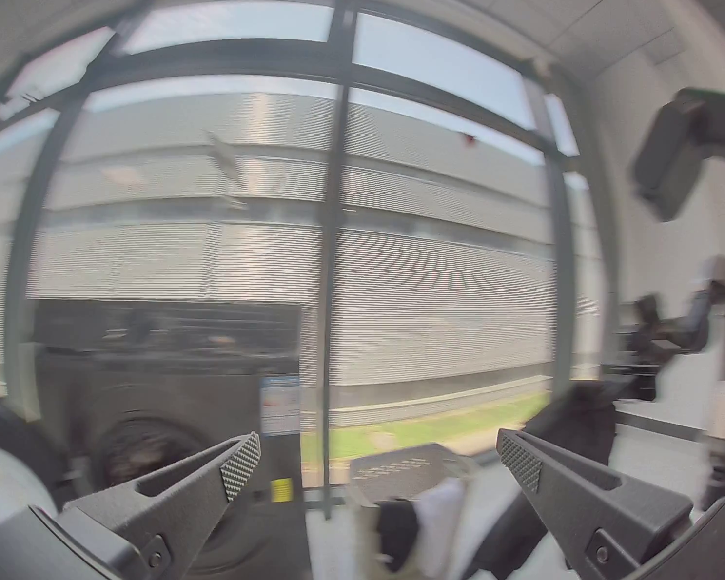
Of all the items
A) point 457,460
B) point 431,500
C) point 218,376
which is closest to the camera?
point 218,376

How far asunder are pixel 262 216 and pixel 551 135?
211.8 cm

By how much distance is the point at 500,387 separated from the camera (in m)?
1.188

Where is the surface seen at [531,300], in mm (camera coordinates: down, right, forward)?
(49, 984, 1301)

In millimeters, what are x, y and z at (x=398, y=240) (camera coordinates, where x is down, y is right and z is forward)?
(-217, 153, 1079)

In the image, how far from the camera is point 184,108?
0.916 m

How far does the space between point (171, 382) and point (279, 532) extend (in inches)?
14.59

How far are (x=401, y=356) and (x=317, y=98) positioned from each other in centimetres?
128.8

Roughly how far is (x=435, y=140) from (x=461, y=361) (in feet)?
3.691

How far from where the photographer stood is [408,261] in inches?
42.67

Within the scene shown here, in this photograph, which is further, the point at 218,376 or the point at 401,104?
the point at 401,104

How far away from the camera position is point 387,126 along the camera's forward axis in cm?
110.1

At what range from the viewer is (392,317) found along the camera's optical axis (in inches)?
40.86

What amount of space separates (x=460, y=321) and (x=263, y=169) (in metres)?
1.112

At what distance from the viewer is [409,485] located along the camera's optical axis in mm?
741

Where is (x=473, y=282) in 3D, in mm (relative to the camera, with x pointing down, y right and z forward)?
(-40, 546, 1180)

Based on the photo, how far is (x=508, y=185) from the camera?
1311 millimetres

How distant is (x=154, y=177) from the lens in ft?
2.821

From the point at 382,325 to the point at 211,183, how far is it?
927 millimetres

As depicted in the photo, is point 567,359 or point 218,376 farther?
point 567,359

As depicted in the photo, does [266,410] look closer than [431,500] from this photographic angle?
Yes

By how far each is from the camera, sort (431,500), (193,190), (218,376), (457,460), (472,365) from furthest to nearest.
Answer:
(472,365) → (193,190) → (457,460) → (431,500) → (218,376)

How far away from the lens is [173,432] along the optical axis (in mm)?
343
